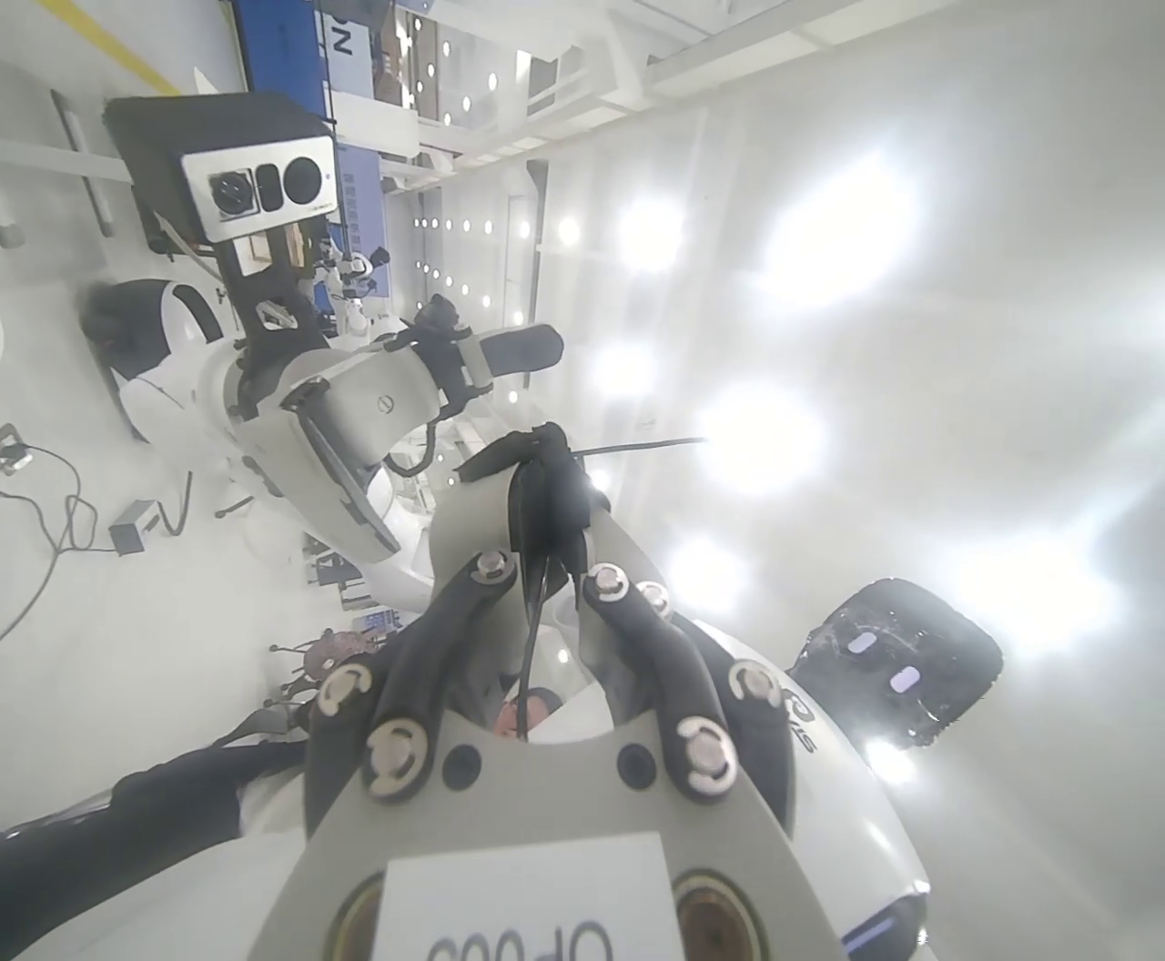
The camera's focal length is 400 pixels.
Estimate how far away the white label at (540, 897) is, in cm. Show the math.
Actual size ~ 3.5 cm
Endpoints: (383, 897), (672, 897)
Apparent size = 672 - 383 = 289 px
Distance = focal length * actual size / apparent size = 400 * 3.5 / 289 = 4.8 cm
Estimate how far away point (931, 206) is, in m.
2.85
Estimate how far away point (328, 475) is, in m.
0.16
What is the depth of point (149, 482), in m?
1.82
